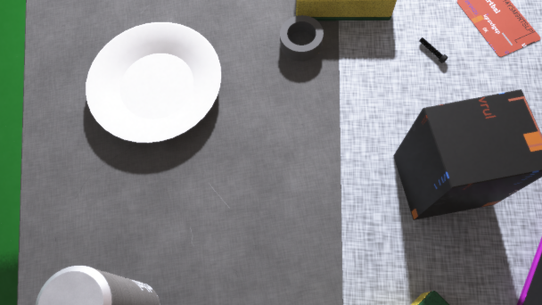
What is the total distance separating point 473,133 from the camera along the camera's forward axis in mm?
355

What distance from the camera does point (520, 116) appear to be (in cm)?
35.8

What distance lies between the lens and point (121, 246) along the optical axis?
44.4 cm

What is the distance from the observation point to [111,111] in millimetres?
486

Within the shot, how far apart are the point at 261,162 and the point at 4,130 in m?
1.204

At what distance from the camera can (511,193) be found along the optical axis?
0.403 metres

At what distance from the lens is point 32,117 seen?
1.639 feet

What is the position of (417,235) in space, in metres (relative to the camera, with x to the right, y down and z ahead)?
(0.140, 0.080, 0.438)

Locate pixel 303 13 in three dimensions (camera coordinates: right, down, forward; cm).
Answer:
(3.7, -15.9, 51.8)

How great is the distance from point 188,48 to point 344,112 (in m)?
0.190

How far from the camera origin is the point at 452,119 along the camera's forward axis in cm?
35.9

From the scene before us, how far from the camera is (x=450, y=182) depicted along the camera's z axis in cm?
34.1
